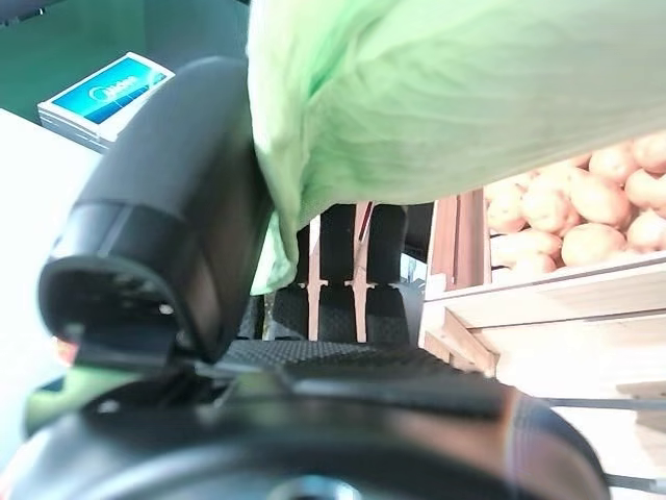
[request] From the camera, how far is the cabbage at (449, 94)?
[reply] The cabbage at (449, 94) sits about 7.8 cm away.
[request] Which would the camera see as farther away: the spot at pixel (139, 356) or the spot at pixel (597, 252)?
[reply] the spot at pixel (597, 252)
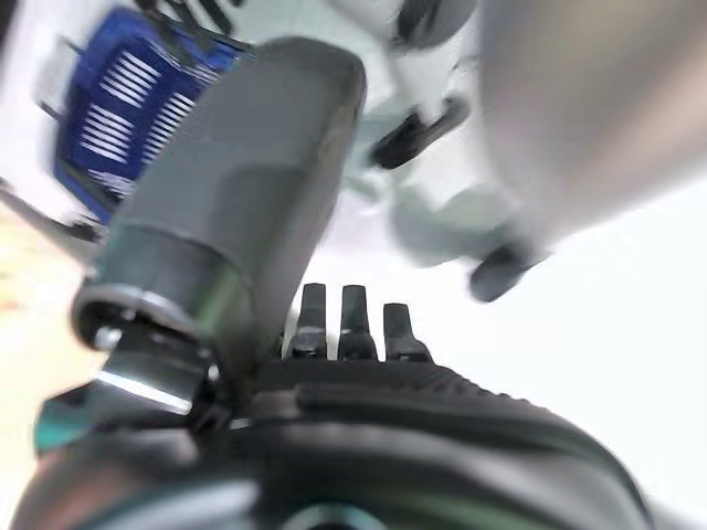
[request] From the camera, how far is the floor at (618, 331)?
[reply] The floor at (618, 331) sits about 44.1 cm away.
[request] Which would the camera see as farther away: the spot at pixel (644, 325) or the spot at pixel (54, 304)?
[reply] the spot at pixel (644, 325)
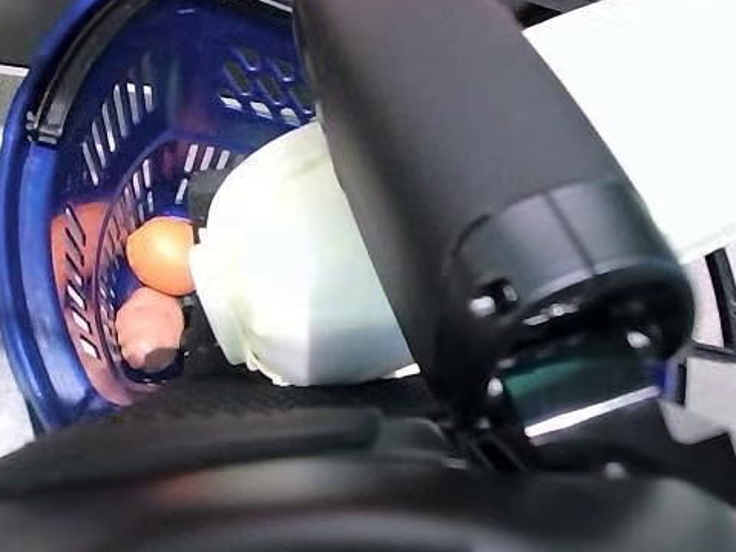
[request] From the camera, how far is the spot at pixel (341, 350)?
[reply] The spot at pixel (341, 350) sits about 8.3 cm away.
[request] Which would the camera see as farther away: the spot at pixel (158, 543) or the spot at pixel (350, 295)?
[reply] the spot at pixel (350, 295)
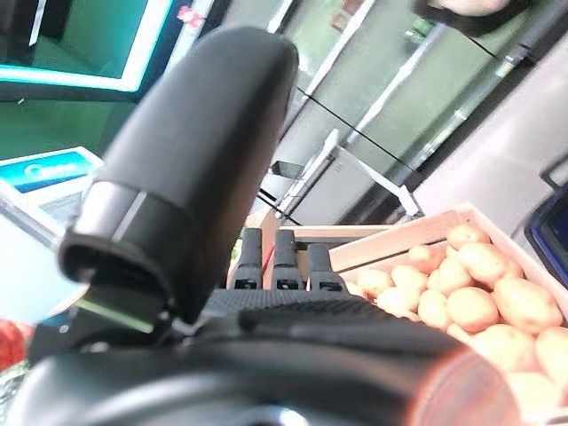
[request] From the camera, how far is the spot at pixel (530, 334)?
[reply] The spot at pixel (530, 334) sits about 28.9 cm away.
